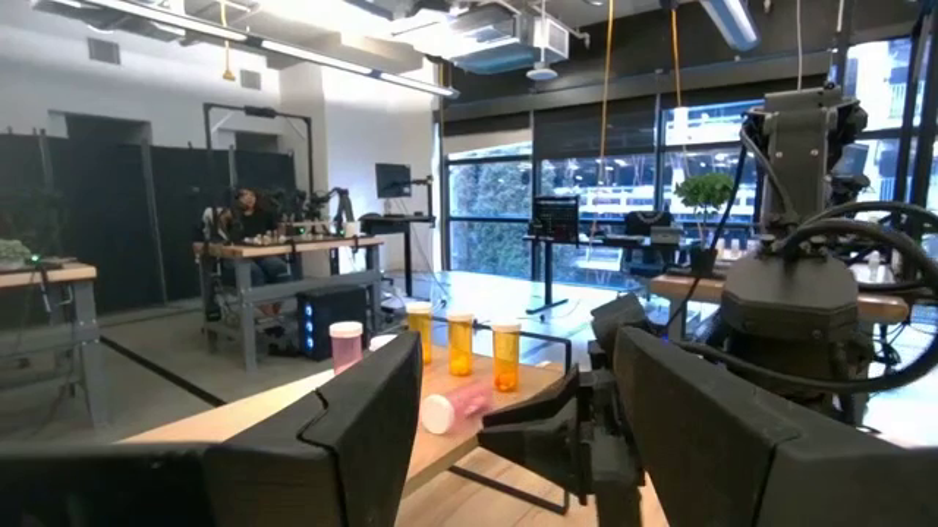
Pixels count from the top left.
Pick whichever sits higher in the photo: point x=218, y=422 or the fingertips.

The fingertips

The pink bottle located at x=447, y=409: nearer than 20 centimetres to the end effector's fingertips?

No

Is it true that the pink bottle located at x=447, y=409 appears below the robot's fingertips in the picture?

Yes

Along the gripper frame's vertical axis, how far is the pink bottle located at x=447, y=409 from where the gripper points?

17.0 centimetres down

